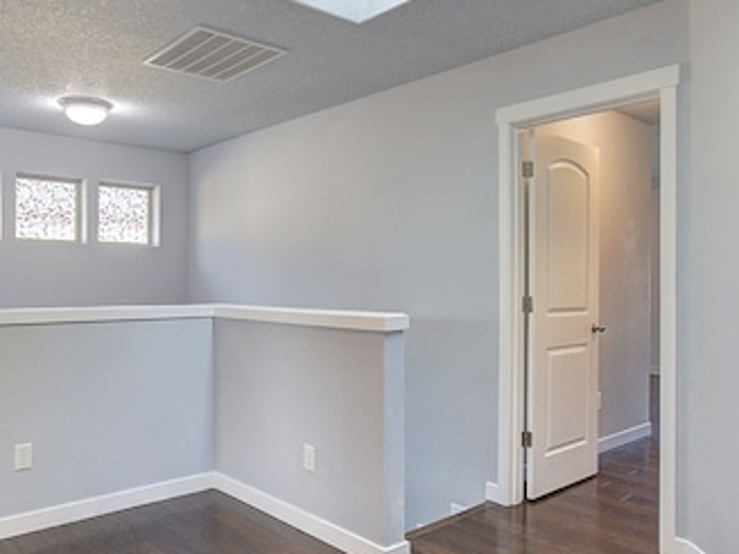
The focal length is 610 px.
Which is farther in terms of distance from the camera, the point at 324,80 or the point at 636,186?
the point at 636,186

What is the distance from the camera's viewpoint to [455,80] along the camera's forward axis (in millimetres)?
3714

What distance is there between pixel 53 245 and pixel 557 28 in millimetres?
4311

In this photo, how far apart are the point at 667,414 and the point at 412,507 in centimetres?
171

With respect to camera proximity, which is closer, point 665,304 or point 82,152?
point 665,304

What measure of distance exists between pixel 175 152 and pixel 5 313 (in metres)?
3.39

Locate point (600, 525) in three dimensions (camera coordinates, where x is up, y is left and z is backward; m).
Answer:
(-1.28, -1.17, -3.22)

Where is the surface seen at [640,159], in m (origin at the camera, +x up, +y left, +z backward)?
(0.92, -2.11, -5.05)

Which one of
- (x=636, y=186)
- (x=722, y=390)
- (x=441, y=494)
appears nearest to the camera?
(x=722, y=390)

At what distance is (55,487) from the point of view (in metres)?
3.00

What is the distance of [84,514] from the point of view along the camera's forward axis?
3.07 meters

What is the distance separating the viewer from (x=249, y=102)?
14.3 ft

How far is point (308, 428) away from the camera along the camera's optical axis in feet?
9.86

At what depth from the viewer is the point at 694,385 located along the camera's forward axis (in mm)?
2770

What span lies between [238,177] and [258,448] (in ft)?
9.38

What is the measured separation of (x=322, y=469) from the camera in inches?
116

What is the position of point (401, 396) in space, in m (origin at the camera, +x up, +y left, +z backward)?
(-0.53, -0.13, -2.72)

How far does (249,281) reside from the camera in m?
5.33

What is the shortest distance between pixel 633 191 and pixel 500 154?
1.99 metres

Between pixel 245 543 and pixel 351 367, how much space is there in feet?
3.26

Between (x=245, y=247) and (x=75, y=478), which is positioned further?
(x=245, y=247)

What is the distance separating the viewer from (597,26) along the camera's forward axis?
3116mm

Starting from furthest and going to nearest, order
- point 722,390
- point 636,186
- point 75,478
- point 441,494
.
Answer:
point 636,186 > point 441,494 > point 75,478 > point 722,390
